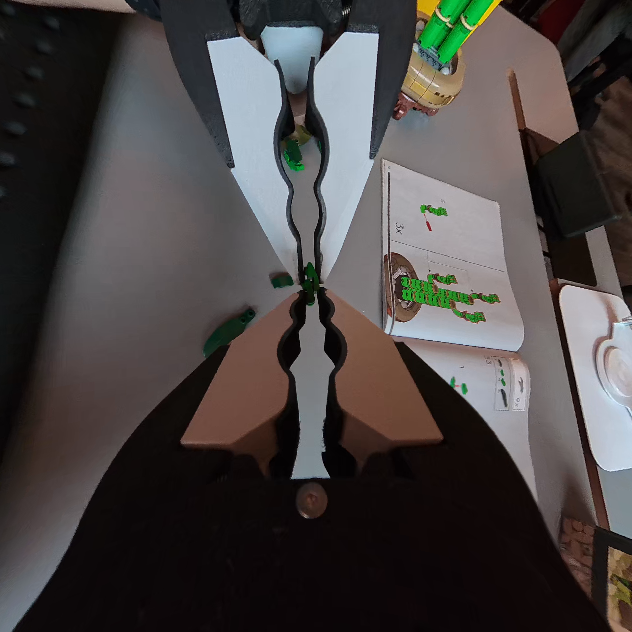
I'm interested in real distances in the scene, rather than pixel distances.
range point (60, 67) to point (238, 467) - 0.273 m
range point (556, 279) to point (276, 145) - 0.423 m
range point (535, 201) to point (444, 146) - 0.174 m
